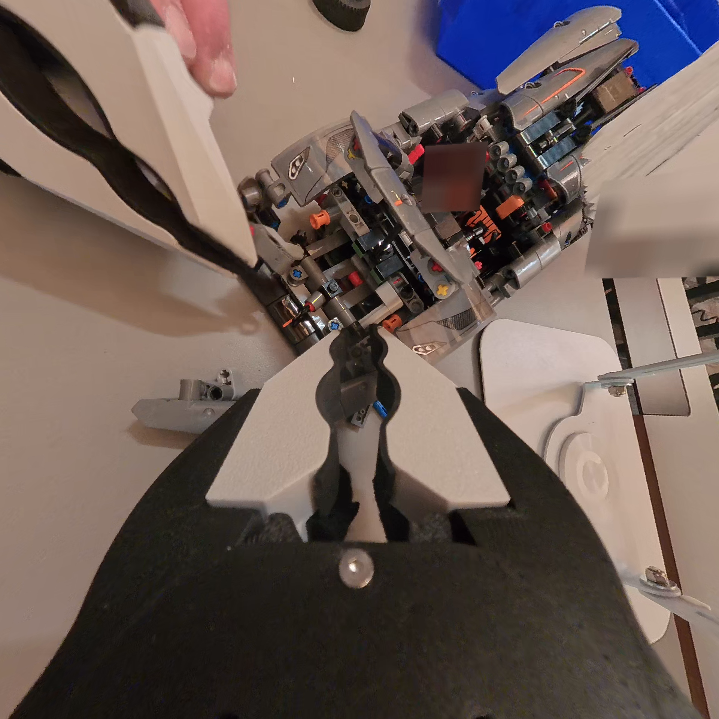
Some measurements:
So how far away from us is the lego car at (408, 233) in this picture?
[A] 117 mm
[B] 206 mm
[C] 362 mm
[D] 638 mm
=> A
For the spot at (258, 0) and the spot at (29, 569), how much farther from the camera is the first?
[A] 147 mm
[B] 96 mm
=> B
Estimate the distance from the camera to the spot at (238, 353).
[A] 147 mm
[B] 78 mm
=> A
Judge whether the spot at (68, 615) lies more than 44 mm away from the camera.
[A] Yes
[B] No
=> A
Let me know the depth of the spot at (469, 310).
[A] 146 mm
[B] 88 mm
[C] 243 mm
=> A
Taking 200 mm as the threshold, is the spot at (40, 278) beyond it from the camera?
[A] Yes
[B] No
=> B
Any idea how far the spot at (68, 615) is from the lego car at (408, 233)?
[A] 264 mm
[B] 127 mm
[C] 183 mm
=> C
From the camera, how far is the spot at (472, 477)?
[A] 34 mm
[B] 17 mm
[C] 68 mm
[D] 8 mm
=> C
